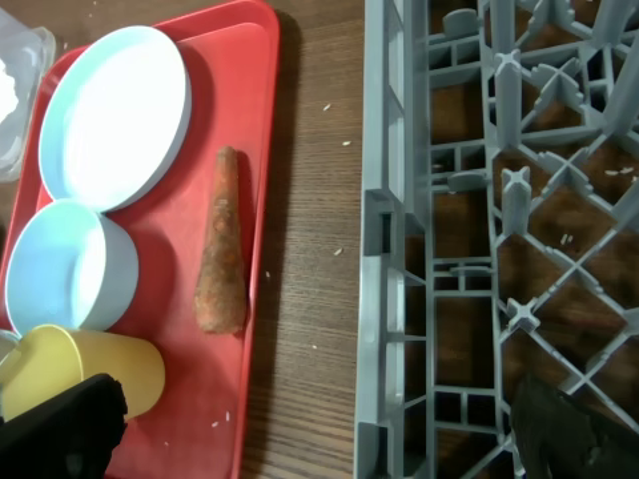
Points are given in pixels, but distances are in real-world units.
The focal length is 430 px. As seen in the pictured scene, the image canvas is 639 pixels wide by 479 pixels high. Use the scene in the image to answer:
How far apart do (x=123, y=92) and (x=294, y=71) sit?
0.615ft

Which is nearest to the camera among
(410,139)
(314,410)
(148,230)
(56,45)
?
(410,139)

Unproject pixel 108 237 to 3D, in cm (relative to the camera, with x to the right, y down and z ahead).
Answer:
(-16.4, -0.1, 33.2)

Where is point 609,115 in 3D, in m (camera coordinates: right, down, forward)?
(0.149, -0.064, 0.222)

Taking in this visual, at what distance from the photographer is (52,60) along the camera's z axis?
0.485m

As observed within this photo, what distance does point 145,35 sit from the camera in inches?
15.64

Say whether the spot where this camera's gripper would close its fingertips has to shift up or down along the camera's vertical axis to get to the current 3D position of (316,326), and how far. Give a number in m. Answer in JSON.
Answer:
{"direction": "down", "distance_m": 0.024}

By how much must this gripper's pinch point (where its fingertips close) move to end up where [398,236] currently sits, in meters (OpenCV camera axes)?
(0.039, -0.036, 0.112)

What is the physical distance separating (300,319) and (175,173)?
17.4 centimetres

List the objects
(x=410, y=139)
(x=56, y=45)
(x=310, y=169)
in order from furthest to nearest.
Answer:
1. (x=56, y=45)
2. (x=310, y=169)
3. (x=410, y=139)

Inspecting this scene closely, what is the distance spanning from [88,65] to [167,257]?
0.231m

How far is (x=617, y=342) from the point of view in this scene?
8.28 inches

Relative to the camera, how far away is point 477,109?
0.275m

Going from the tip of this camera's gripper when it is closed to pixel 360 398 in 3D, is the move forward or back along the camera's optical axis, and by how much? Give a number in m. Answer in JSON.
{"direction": "forward", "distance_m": 0.075}

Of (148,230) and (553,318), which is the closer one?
(553,318)

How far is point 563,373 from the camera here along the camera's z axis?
8.98 inches

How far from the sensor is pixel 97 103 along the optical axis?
431 millimetres

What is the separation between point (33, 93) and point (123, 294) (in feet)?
0.956

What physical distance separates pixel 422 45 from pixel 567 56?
8.5cm

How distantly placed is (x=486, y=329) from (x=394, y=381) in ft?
0.287

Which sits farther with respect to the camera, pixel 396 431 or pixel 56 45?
pixel 56 45

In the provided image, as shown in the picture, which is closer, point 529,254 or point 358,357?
point 358,357

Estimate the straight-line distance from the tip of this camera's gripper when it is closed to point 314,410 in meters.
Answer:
0.200

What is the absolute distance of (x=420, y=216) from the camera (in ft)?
0.801

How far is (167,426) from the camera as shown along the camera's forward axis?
0.319m

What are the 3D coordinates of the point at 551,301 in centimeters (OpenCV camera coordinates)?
(12.8, 3.4, 23.9)

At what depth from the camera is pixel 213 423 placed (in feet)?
0.997
